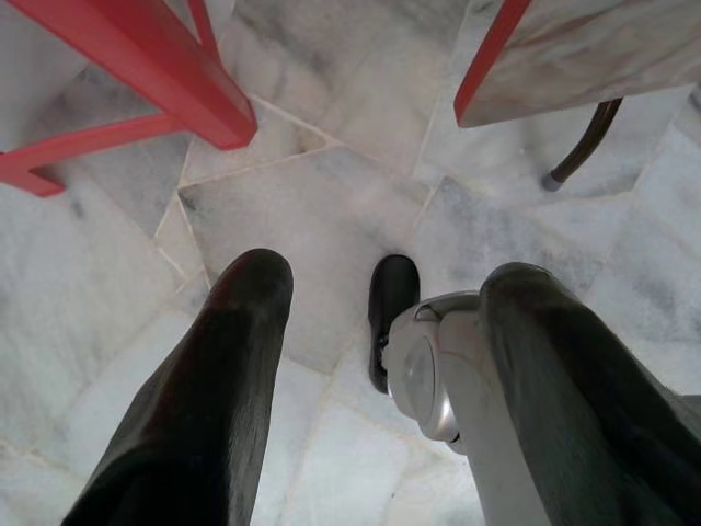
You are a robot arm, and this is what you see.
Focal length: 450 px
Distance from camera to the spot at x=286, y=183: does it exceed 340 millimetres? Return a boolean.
true
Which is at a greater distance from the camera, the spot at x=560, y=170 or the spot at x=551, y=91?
spot at x=560, y=170
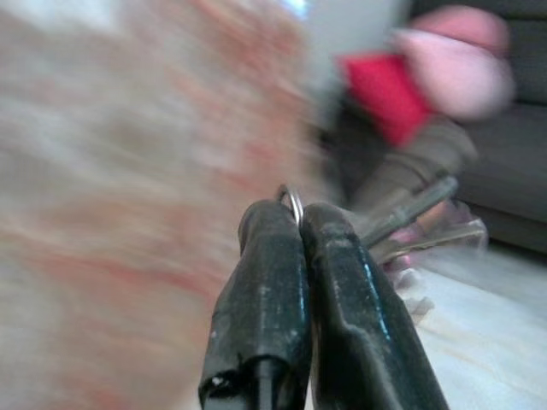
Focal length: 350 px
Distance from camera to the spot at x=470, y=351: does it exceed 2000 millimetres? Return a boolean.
false
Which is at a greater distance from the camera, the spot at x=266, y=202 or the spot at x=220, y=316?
spot at x=266, y=202
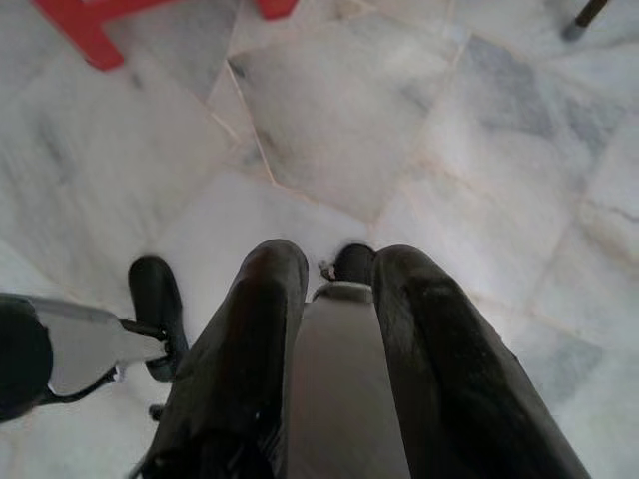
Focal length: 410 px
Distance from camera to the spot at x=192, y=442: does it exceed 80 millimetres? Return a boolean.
false
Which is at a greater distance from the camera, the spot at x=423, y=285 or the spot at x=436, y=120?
spot at x=436, y=120
